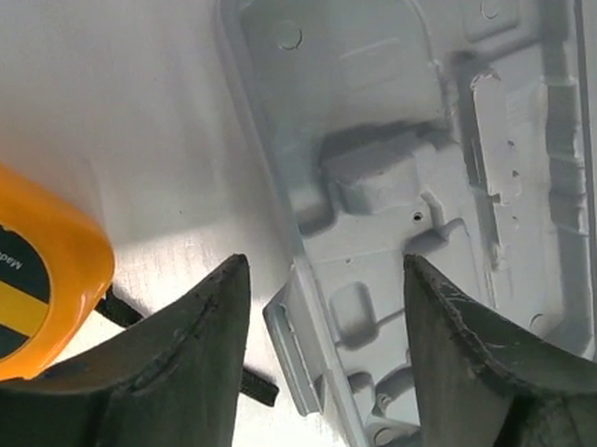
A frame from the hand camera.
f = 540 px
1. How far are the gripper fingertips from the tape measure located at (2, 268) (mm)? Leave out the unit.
80
